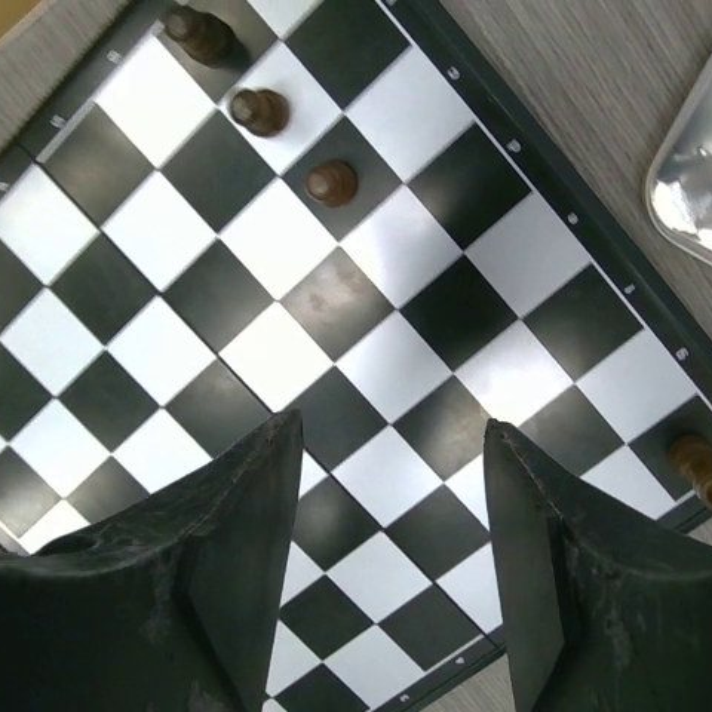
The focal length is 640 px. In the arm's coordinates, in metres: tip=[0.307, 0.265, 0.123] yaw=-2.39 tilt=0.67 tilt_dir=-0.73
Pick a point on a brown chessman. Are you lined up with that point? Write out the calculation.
Brown chessman: at (260, 107)
Spot straight below the gripper: (411, 351)
Offset right in the image ≈ -0.046 m
Offset up in the image ≈ 0.083 m
Image right, in the arm's axes = (cos(yaw), sin(yaw)) = (cos(-2.39), sin(-2.39)) = (-0.731, -0.683)
Image up, in the arm's axes = (-sin(yaw), cos(yaw)) = (0.683, -0.731)
Move = offset right * image right + offset up * image up = -0.046 * (-0.731, -0.683) + 0.083 * (0.683, -0.731) = (0.090, -0.029) m
New position = tip + move = (0.307, 0.265) + (0.090, -0.029) = (0.397, 0.236) m
Distance to move = sqrt(0.090^2 + (-0.029)^2) = 0.095 m
Lined up (within 0.02 m)? 0.095 >= 0.02, so no
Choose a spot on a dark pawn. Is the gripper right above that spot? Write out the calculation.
Dark pawn: at (199, 30)
Spot straight below the gripper: (411, 351)
Offset right in the image ≈ -0.065 m
Offset up in the image ≈ 0.106 m
Image right, in the arm's axes = (cos(yaw), sin(yaw)) = (cos(-2.39), sin(-2.39)) = (-0.731, -0.683)
Image up, in the arm's axes = (-sin(yaw), cos(yaw)) = (0.683, -0.731)
Move = offset right * image right + offset up * image up = -0.065 * (-0.731, -0.683) + 0.106 * (0.683, -0.731) = (0.120, -0.033) m
New position = tip + move = (0.307, 0.265) + (0.120, -0.033) = (0.427, 0.232) m
Distance to move = sqrt(0.120^2 + (-0.033)^2) = 0.124 m
Lined up (within 0.02 m)? 0.124 >= 0.02, so no
